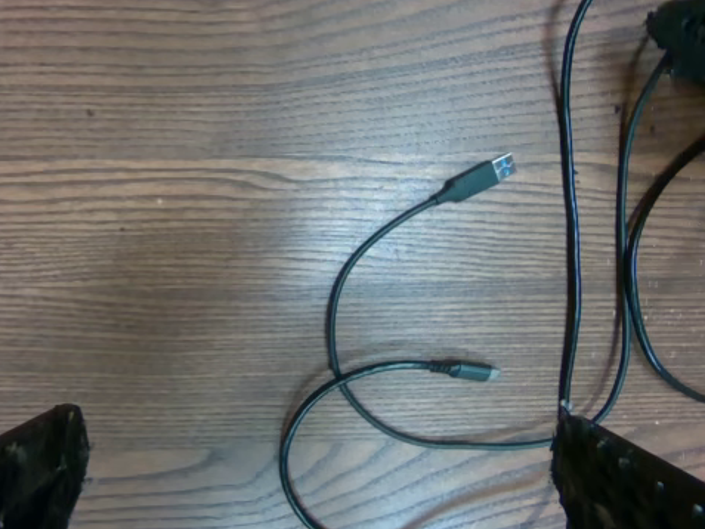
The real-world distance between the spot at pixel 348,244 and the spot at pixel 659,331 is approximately 19.6 centimetres.
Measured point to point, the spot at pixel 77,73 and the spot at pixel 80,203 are 7.1 centimetres apart.
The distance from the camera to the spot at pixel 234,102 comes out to 26.2 centimetres.
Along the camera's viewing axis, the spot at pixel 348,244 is 27.2 centimetres out.
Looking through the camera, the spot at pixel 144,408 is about 26.2 centimetres away.
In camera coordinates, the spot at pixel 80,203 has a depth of 25.4 centimetres.
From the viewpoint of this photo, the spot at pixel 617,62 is 28.8 centimetres away.
